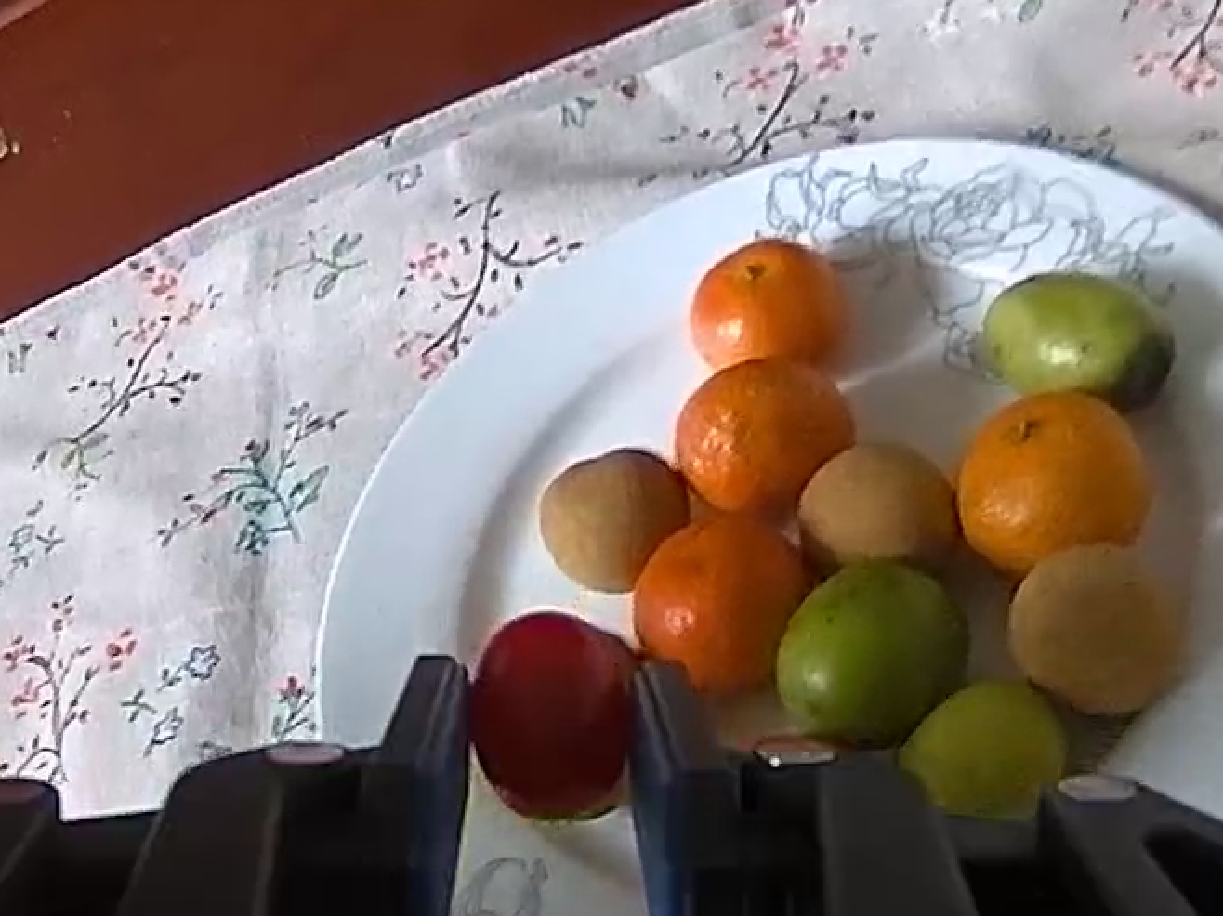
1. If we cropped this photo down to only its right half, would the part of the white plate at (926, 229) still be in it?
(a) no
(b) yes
b
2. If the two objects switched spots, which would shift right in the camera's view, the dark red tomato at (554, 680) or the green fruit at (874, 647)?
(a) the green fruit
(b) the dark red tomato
b
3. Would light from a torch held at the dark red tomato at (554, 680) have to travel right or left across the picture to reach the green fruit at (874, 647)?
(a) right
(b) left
a
